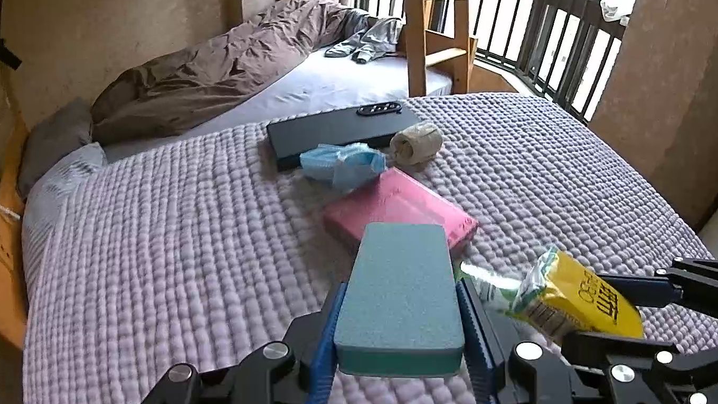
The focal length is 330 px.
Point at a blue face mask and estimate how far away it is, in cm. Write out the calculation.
Position in the image: (348, 168)
Edge pixels: (342, 146), (344, 190)
Size in pixels = √((344 - 342)² + (190 - 146)²) = 44 px
Physical size ≈ 3.4 cm
Depth = focal length · physical size / size in pixels = 330 · 3.4 / 44 = 25.5 cm
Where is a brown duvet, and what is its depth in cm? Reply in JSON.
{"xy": [175, 92], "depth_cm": 106.9}
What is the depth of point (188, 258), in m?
0.203
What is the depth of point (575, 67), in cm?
141.8
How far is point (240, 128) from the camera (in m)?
0.320
